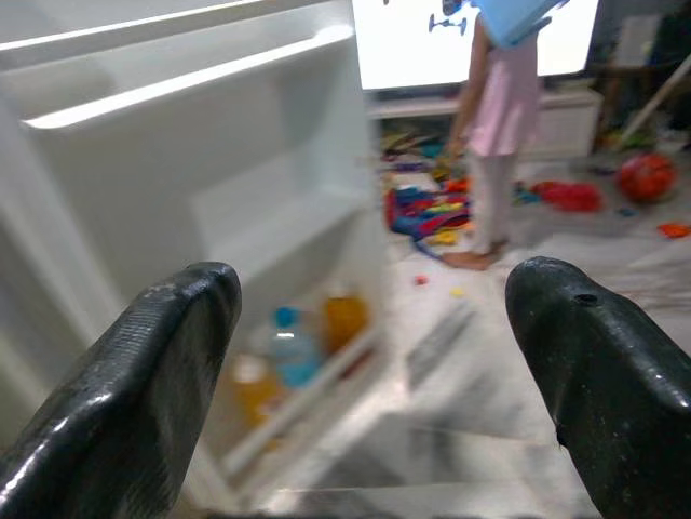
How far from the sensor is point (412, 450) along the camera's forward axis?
901mm

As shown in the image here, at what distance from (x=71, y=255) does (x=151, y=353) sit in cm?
33.2

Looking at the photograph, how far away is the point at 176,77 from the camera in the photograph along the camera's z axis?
373 mm

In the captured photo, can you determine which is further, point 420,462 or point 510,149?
point 510,149

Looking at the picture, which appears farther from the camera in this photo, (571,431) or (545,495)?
(545,495)

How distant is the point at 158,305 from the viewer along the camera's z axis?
0.072m

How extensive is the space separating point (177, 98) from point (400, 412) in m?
0.804

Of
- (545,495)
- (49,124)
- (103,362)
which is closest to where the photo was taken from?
(103,362)

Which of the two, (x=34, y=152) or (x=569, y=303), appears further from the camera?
(x=34, y=152)

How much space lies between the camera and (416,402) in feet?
3.227

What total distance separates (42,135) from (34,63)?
0.160ft

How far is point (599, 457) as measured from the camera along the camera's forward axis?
6.9cm

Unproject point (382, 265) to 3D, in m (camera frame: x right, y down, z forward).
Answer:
(0.051, 0.011, 0.634)

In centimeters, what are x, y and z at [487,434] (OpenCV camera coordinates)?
(29.3, 36.9, 91.1)

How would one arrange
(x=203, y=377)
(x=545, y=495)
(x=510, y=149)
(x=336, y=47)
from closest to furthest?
(x=203, y=377), (x=336, y=47), (x=545, y=495), (x=510, y=149)

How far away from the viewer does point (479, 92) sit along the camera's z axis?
3.604 ft

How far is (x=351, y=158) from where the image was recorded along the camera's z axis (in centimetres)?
55.6

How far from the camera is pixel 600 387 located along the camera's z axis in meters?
0.069

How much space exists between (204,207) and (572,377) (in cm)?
45.6

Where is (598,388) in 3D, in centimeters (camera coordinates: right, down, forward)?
(4.0, 2.1, 6.9)

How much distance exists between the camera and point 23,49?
0.274 metres

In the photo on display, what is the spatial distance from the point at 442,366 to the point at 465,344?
0.319 ft

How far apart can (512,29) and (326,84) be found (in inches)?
26.81
